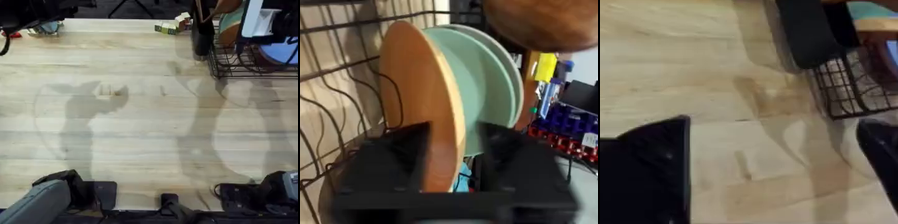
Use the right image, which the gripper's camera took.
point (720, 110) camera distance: 55.9 cm
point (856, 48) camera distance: 58.0 cm
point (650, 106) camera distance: 49.2 cm
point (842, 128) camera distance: 71.4 cm
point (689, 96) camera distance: 53.3 cm
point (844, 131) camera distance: 71.4 cm
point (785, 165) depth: 60.5 cm
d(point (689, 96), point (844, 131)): 31.8 cm
